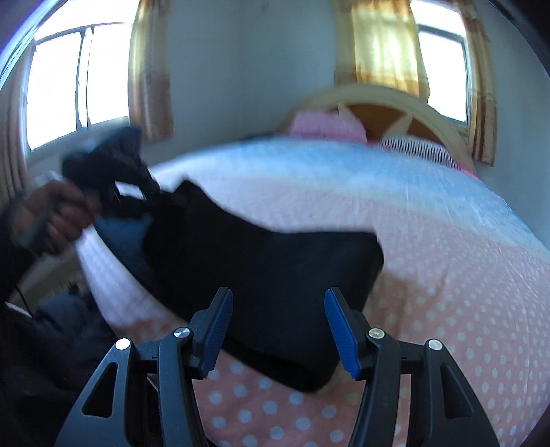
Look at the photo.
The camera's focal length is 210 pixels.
depth to the spot at pixel column 182, row 312 ... 0.173 meters
true distance the spot at pixel column 317, row 210 to the spot at pixel column 179, row 89 ... 1.801 meters
camera-to-spot at pixel column 151, row 299 distance ... 0.187 meters
the spot at pixel column 317, row 210 depth estimate ... 0.362 meters
the spot at pixel column 182, row 312–the spot at pixel column 98, row 205 distance ... 0.164 meters
the spot at pixel column 235, row 180 depth value ... 0.530 meters
sensor-to-spot at pixel column 179, row 89 distance ... 1.339 meters
farthest of the spot at pixel column 339, row 106 and the spot at pixel column 98, row 205 ... the spot at pixel column 339, row 106
